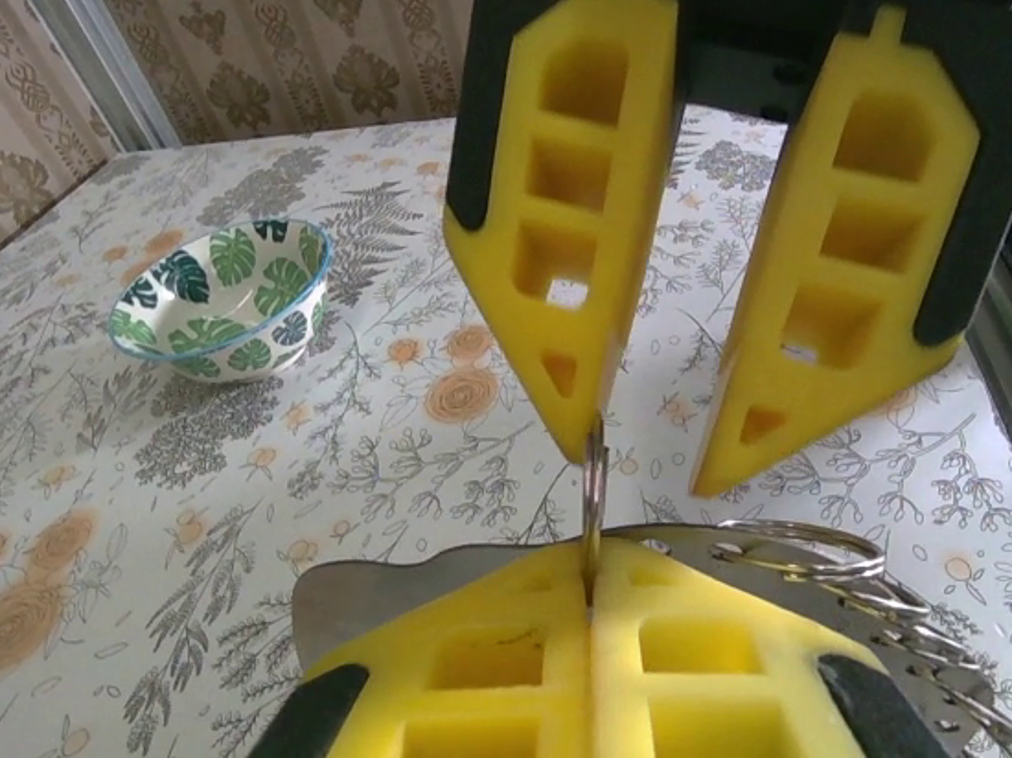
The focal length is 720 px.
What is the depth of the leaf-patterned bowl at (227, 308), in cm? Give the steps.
Real size ≈ 11.8 cm
Edges: (118, 300), (324, 300)
Apparent size = 324 - 118 = 206 px
Depth = focal length * real size / apparent size = 720 * 11.8 / 206 = 41.2 cm
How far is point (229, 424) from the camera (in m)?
0.387
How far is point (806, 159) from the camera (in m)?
0.087
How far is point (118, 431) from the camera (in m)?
0.396
